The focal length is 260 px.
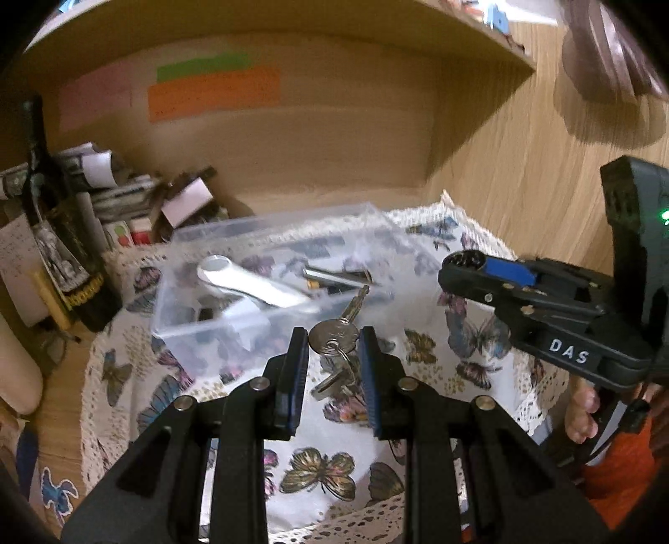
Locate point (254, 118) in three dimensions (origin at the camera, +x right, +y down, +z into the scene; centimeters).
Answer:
(-12.4, -23.6, 33.4)

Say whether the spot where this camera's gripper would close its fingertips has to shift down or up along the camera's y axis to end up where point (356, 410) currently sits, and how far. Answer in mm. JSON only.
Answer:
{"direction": "down", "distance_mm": 83}

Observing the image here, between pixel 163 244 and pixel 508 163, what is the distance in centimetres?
53.2

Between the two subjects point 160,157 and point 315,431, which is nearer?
point 315,431

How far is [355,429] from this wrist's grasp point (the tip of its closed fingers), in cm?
10.7

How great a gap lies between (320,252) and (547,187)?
36.5cm

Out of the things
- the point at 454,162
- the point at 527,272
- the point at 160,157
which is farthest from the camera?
the point at 454,162

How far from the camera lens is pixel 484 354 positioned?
0.785 ft

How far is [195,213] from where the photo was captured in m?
0.319

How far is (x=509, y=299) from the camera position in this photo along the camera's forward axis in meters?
0.111

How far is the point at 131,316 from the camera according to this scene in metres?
0.230

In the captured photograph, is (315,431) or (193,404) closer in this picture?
(193,404)

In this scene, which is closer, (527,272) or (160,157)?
(527,272)

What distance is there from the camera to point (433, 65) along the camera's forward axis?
0.357 meters

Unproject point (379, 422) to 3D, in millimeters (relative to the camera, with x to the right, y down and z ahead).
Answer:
(13, 45, 66)

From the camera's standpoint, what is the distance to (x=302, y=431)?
17.4cm

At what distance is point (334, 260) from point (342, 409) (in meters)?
0.213

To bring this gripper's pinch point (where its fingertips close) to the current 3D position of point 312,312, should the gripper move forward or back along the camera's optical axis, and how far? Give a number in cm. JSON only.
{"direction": "forward", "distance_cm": 6.1}

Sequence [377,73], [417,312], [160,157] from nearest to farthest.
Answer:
[417,312]
[160,157]
[377,73]

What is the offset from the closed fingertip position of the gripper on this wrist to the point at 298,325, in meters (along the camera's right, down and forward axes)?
(-0.028, 0.008, 0.065)

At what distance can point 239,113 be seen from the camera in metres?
0.320

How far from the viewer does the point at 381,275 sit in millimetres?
336

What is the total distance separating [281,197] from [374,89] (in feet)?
0.853

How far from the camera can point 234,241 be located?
0.328 metres

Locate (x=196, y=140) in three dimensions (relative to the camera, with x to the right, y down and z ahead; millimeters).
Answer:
(-213, -199, 316)

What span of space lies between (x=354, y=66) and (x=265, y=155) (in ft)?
0.715

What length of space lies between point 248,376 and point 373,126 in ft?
1.441
